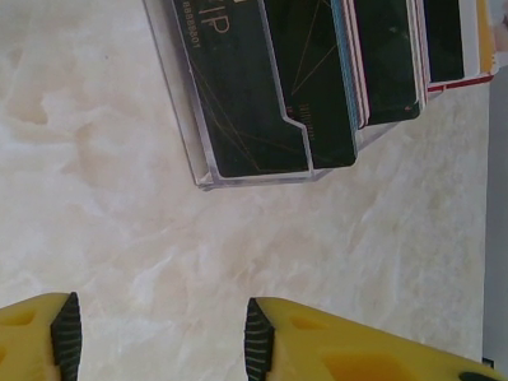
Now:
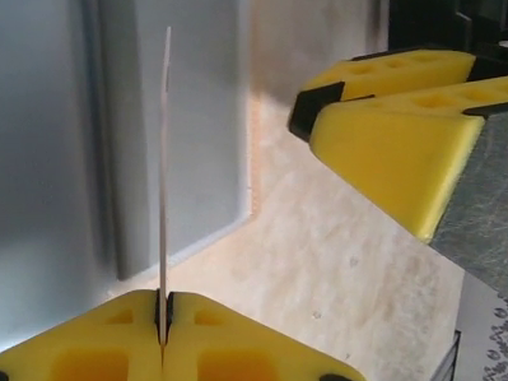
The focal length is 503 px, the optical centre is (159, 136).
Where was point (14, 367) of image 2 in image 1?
on the gripper
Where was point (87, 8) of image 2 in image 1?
out of view
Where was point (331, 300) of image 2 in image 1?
out of view
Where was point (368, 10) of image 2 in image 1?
[179, 123]
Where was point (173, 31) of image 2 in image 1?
out of view
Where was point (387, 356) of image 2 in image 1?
out of view
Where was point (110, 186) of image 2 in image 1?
out of view
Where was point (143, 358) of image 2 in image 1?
on the gripper
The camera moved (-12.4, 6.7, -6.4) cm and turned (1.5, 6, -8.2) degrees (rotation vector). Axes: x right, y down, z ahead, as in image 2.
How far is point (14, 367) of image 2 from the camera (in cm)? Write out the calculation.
Same point in image 1: it moves with the camera, so can't triangulate
Depth by eye ≈ 6.5 cm
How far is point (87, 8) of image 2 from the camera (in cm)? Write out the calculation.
Same point in image 1: out of view, so can't triangulate
Depth by eye ≈ 12.7 cm
